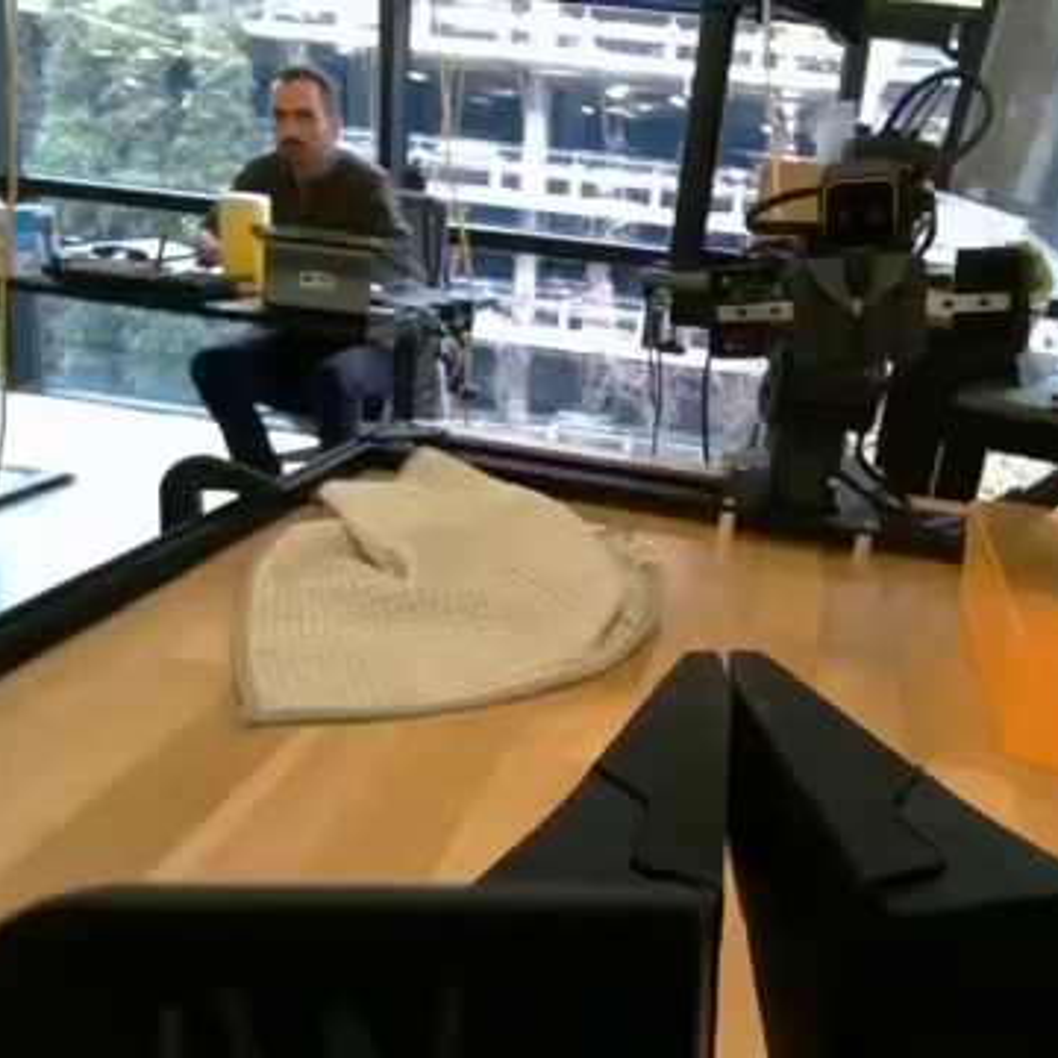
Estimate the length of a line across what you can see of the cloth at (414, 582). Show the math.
Actual span ~ 27.1 cm
Edges: (243, 604), (654, 553)
Span in pixels = sqrt((654 - 243)**2 + (604 - 553)**2) = 414 px
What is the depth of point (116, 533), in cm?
293.7
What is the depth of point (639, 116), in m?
3.111
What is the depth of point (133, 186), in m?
3.739
